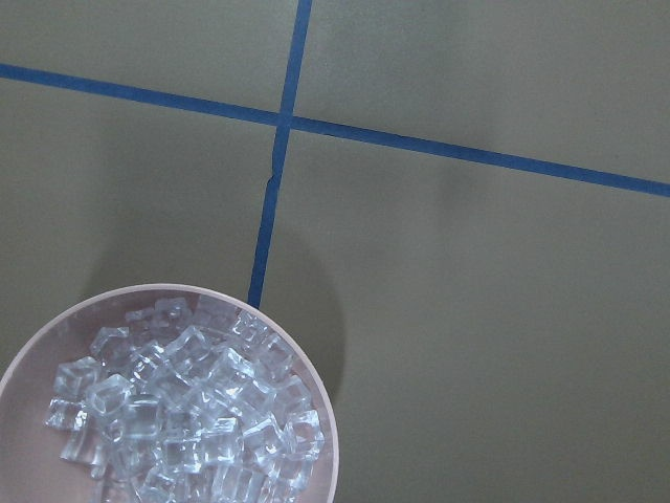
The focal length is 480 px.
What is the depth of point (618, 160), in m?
0.382
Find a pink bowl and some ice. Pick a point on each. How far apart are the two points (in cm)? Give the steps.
Pink bowl: at (34, 474), depth: about 30.2 cm
Ice: at (75, 376), depth: about 31.7 cm
Gap across the image: about 6.1 cm
Depth gap = 31.7 - 30.2 = 1.5 cm
Distance = sqrt(gap across the image^2 + depth gap^2) = sqrt(6.1^2 + 1.5^2) = 6.3 cm
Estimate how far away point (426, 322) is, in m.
0.379
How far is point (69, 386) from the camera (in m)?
0.315
